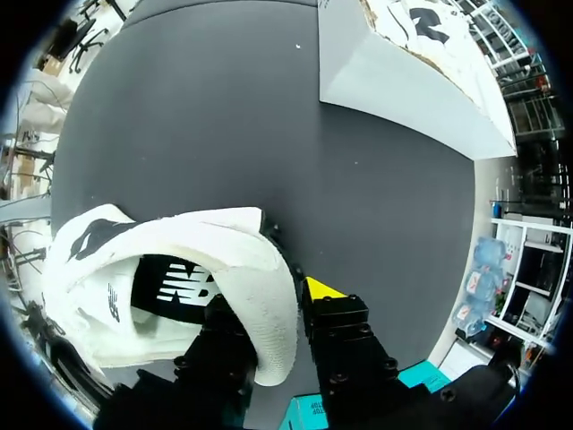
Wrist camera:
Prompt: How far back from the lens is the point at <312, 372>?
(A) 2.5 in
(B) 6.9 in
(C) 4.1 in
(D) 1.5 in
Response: (B)

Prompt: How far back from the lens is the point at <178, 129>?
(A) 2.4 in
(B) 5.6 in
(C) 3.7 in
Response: (B)

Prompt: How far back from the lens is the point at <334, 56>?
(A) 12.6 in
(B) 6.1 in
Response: (B)

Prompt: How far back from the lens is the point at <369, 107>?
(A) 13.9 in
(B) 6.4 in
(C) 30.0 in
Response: (B)

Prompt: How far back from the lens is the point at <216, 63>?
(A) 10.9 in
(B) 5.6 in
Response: (B)

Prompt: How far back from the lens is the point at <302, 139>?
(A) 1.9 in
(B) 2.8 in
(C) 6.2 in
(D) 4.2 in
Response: (C)

